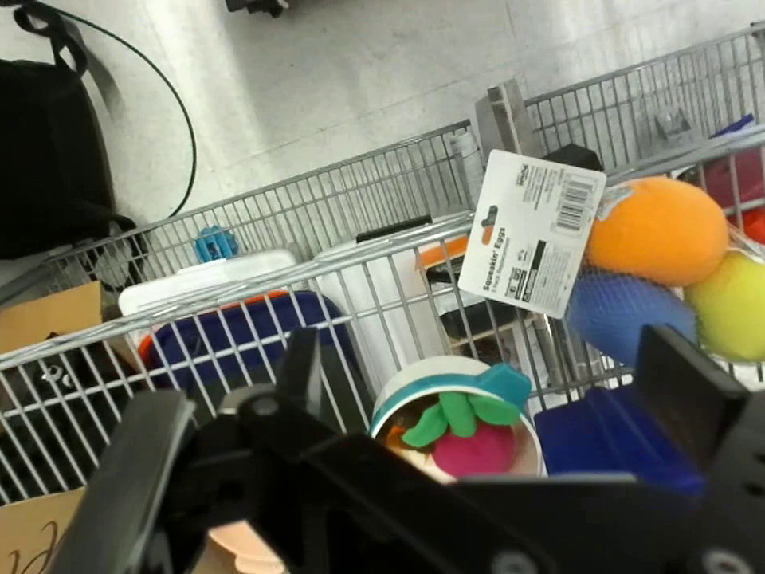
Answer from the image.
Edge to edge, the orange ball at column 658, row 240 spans 0.08 m.
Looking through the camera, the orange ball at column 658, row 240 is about 0.36 m away.
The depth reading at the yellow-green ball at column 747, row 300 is 0.36 m.
